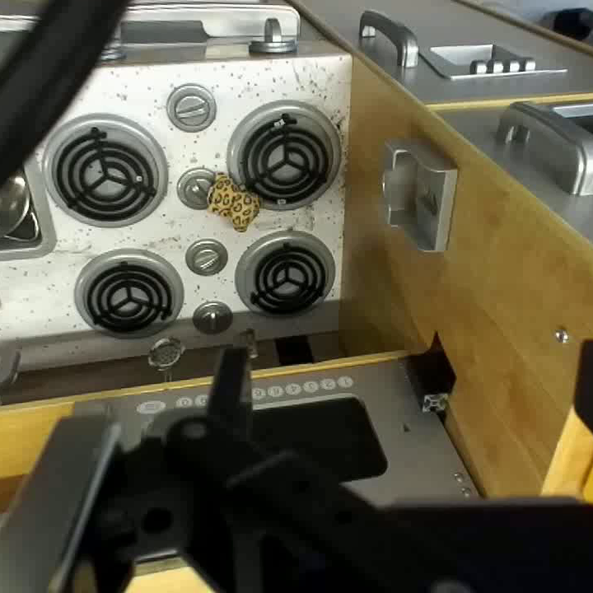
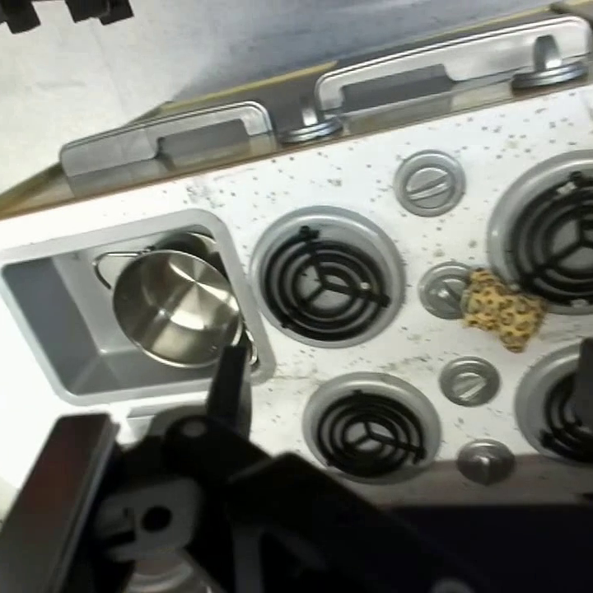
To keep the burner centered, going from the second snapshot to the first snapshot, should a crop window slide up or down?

Up

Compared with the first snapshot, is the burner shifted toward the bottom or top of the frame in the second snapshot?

Bottom

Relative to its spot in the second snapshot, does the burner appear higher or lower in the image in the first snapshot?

Higher

